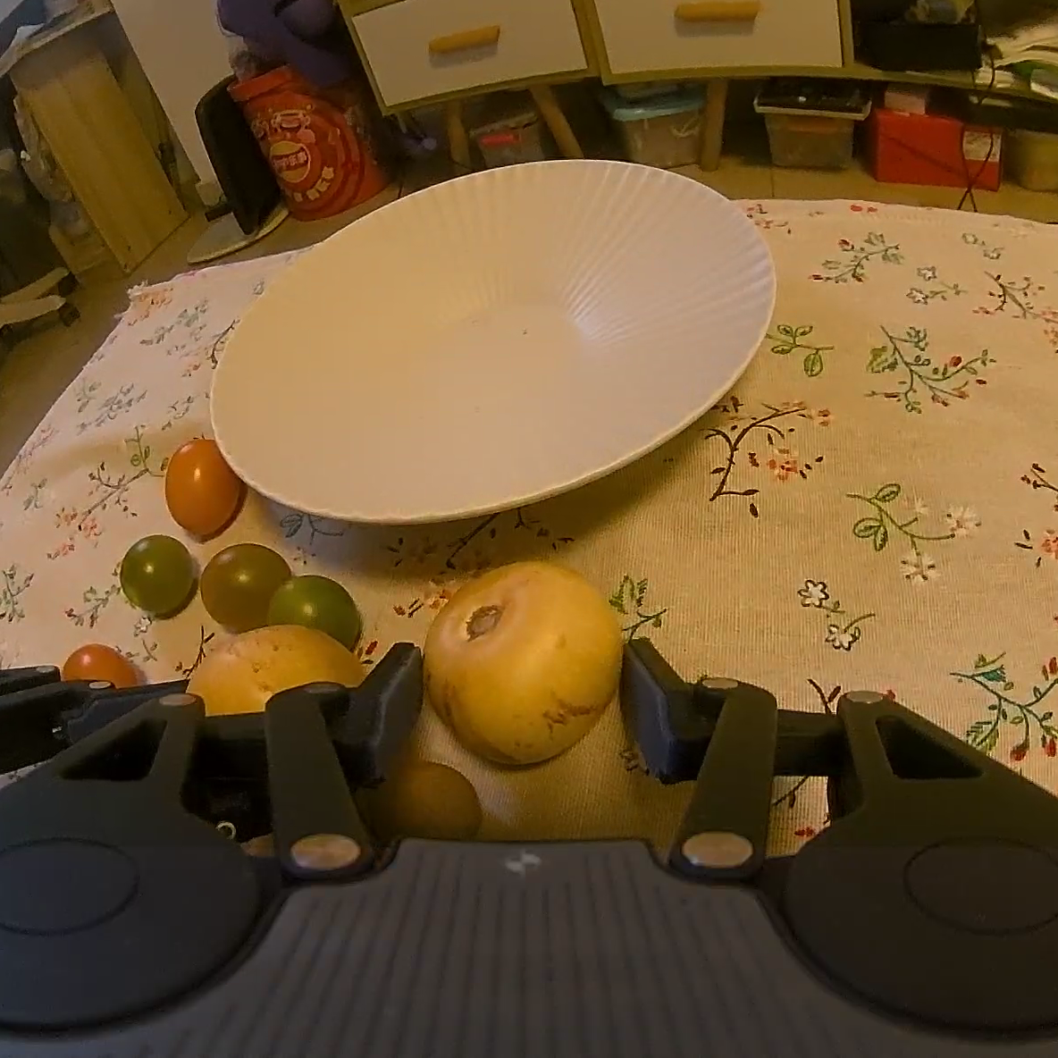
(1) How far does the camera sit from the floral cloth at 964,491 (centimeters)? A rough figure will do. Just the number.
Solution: 17
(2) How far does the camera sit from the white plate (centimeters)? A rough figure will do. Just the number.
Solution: 27
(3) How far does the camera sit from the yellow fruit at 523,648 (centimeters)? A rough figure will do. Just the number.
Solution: 14
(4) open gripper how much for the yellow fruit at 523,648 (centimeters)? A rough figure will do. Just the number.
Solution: 5
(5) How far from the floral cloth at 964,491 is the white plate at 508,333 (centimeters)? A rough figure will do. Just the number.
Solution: 18
